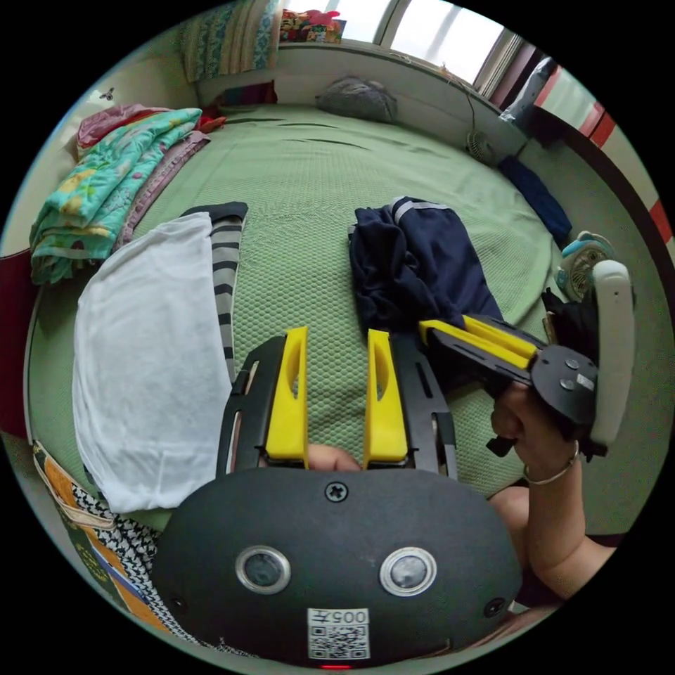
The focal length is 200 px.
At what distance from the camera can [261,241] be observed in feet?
0.890

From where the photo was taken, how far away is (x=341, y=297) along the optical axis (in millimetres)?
264

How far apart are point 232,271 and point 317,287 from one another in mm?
119

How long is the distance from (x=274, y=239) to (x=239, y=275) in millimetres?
82

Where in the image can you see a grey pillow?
(354, 99)

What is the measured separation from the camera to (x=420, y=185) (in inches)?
16.70

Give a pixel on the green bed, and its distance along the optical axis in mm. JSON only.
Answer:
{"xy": [317, 176], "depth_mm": 354}

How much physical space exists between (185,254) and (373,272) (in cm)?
27.5

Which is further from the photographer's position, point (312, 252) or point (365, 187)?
point (365, 187)

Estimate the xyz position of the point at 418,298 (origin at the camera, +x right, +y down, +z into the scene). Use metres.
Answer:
(0.092, -0.054, 0.222)

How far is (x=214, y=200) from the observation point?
0.295 m

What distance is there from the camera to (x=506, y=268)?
0.389 m

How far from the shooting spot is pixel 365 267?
251mm

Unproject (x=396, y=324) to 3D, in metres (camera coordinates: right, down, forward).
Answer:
(0.070, -0.024, 0.240)

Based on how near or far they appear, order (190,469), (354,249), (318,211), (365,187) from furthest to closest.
(365,187)
(318,211)
(354,249)
(190,469)

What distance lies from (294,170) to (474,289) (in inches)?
18.65

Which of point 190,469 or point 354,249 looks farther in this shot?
point 354,249

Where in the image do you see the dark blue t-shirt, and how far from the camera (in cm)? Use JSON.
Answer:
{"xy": [422, 260], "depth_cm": 24.9}

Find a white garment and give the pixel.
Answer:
[148, 338]

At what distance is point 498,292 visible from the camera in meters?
0.351

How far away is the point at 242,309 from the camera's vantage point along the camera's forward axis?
0.233 meters
